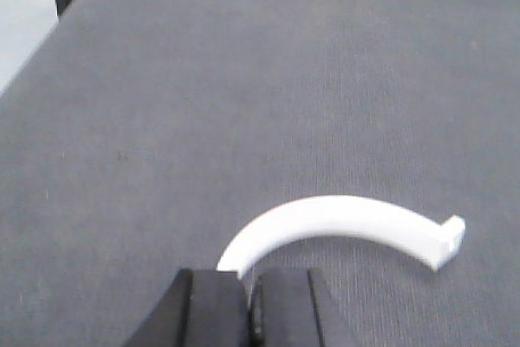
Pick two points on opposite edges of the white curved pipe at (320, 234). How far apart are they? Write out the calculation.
Physical span ~ 14.4 cm
Endpoints: (234, 238), (464, 229)
Span in the image = sqrt((464 - 234)**2 + (238 - 229)**2) = 230 px
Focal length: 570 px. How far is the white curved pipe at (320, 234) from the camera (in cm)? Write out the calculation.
Depth = focal length * physical span / span in the image = 570 * 14.4 / 230 = 35.7 cm
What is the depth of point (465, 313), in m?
0.333
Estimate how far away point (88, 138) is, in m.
0.459
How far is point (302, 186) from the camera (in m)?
0.416
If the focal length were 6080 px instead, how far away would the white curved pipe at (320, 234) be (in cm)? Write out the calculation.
Depth = focal length * physical span / span in the image = 6080 * 14.4 / 230 = 380.7 cm
